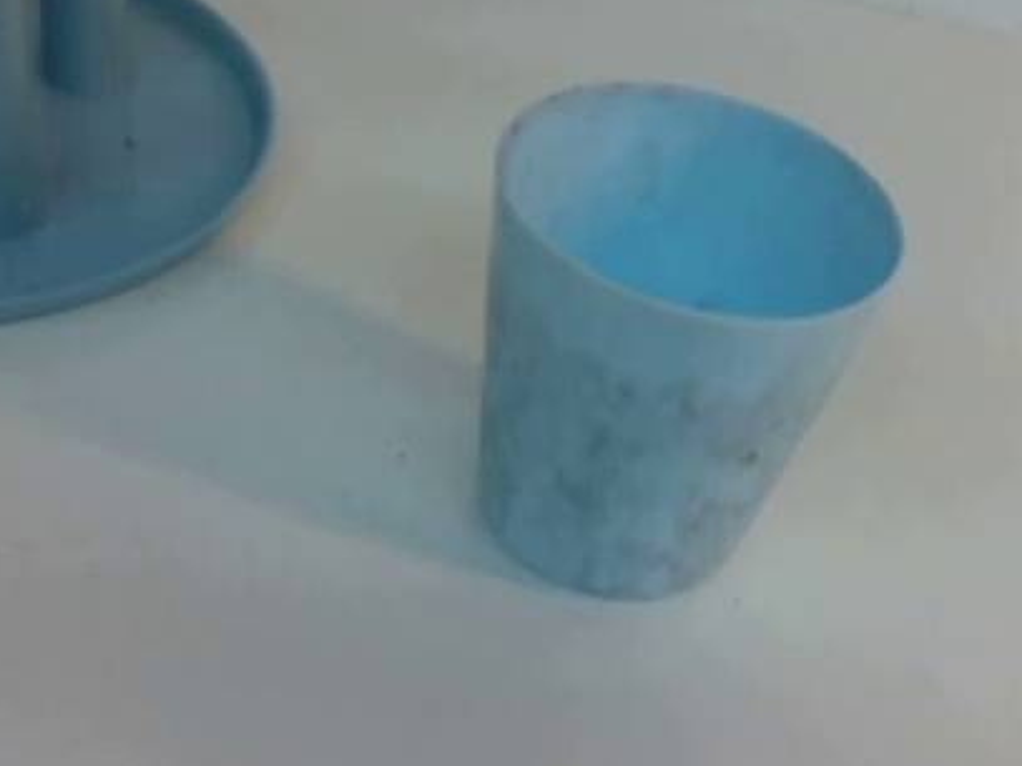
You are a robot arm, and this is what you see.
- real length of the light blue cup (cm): 10.5
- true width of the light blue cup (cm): 6.9
